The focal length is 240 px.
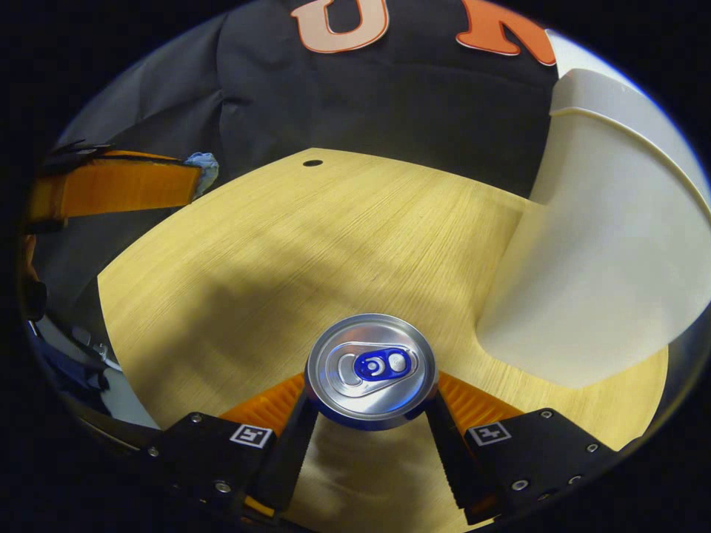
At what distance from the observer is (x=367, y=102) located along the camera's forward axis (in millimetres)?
483

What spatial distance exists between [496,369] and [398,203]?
0.341 metres

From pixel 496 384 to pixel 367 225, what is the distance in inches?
12.01

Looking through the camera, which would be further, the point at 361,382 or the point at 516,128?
the point at 516,128

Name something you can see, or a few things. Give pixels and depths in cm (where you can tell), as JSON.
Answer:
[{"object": "blue pop can", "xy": [371, 369], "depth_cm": 9.9}, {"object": "bin", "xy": [602, 259]}]

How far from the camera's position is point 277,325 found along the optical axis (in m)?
0.240

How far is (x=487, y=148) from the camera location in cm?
41.1

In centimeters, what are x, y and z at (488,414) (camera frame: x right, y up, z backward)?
(5.8, -7.4, -7.3)

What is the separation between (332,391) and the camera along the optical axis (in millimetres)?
94

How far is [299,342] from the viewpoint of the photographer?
0.224 meters

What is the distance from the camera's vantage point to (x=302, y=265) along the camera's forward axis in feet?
1.010

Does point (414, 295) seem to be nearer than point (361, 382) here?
No

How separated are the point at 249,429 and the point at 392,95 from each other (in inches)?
26.19

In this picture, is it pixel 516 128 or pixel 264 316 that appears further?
pixel 516 128

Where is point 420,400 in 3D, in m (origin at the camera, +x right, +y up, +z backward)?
(0.029, -0.070, -0.090)

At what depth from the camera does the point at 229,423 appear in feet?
0.213

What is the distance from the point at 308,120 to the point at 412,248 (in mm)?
594

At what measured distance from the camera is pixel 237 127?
1.849 feet
